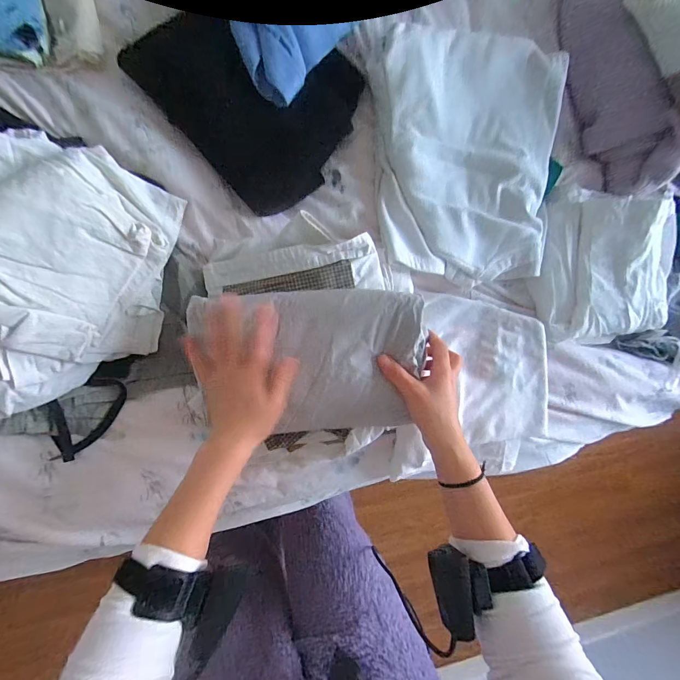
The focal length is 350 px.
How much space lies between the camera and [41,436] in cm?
40.9

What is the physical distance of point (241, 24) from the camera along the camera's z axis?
390mm

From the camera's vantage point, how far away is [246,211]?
17.89 inches

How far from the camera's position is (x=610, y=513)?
147.8 centimetres

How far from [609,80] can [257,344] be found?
0.616 metres

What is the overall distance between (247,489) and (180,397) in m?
0.148

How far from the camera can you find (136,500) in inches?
16.62

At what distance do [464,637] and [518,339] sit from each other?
359 millimetres

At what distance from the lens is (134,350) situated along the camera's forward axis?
44.0cm

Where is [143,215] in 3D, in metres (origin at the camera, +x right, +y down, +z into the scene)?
(-0.233, -0.147, 0.416)

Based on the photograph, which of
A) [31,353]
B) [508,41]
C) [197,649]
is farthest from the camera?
[197,649]

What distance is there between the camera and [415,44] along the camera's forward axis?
0.428 metres

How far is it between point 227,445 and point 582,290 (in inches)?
20.81

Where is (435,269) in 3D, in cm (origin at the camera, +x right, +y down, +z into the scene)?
(12.7, -9.4, 46.8)

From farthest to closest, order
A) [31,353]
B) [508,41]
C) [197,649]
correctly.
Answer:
1. [197,649]
2. [508,41]
3. [31,353]

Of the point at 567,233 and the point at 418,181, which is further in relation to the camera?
the point at 567,233

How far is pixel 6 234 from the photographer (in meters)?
0.351

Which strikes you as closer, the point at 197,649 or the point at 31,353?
the point at 31,353

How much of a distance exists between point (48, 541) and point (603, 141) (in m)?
0.927

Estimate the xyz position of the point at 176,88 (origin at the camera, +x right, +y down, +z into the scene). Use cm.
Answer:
(-19.2, -29.5, 41.3)

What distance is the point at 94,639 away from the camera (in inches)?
10.64

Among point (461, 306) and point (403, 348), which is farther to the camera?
point (461, 306)

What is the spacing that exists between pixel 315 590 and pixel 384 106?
671 millimetres
